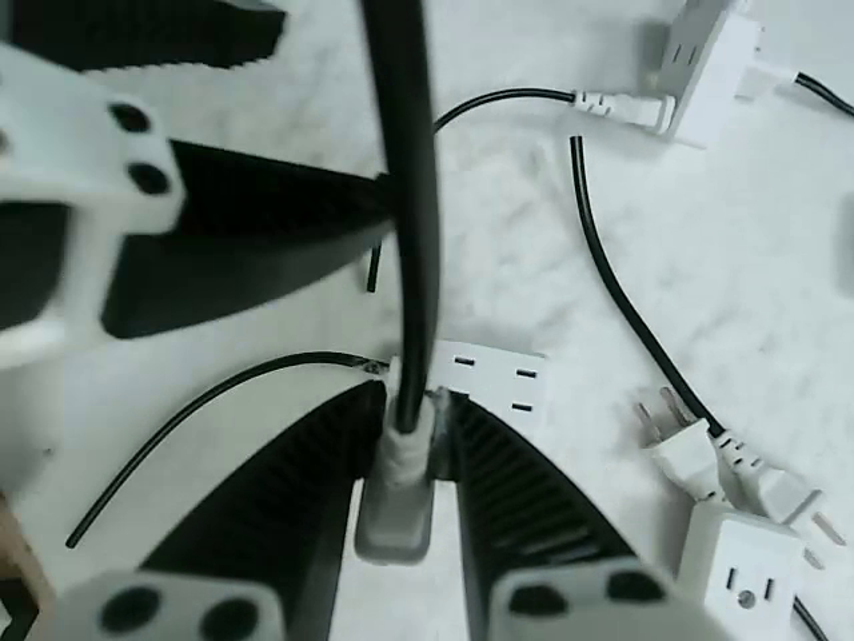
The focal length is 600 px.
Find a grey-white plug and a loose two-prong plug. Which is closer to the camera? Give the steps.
Grey-white plug: pixel (394, 488), depth ≈ 12.2 cm
Loose two-prong plug: pixel (687, 460), depth ≈ 21.3 cm
Comparison: 12.2 < 21.3
Closer: grey-white plug
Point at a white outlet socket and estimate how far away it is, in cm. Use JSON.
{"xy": [487, 379], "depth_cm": 22.0}
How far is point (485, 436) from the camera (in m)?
0.119
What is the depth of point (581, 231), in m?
0.248
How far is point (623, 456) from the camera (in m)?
0.223
